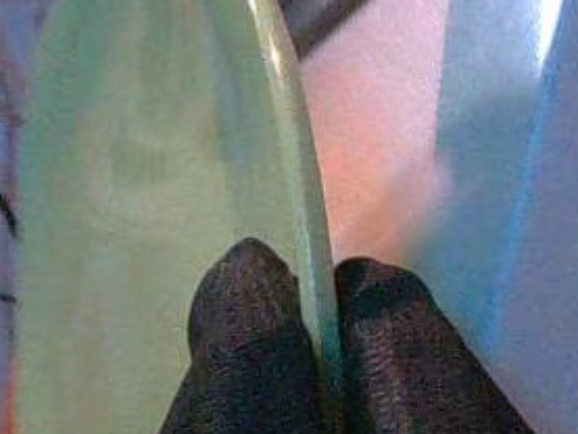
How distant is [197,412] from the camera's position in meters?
0.071

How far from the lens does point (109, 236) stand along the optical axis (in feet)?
0.687

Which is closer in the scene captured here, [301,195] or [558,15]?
[301,195]

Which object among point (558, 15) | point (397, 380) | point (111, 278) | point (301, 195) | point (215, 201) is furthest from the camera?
point (111, 278)

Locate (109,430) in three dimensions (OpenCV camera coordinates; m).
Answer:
(-0.044, 0.052, 0.202)

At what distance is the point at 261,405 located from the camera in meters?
0.069

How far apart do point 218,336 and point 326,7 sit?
5.64 inches

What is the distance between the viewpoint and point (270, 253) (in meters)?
0.098

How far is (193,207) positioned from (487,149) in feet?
0.213

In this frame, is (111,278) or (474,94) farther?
(111,278)

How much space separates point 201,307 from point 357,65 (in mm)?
115

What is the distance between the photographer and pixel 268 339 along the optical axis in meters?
0.077

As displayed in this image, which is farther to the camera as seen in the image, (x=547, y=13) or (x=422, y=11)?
(x=422, y=11)

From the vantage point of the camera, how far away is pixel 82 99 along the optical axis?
0.216 meters

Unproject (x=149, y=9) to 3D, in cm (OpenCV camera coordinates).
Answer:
(-3.0, -4.4, 17.7)

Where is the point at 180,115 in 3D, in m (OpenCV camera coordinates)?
(-0.023, -0.021, 0.177)

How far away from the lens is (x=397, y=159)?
16.2 cm

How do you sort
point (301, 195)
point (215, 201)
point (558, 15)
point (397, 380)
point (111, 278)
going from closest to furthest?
point (397, 380) < point (301, 195) < point (558, 15) < point (215, 201) < point (111, 278)

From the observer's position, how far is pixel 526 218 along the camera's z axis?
12.5 cm

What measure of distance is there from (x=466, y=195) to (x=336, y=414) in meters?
0.067

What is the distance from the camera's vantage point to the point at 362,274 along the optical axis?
0.089 m

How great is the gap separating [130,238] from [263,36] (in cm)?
9.4
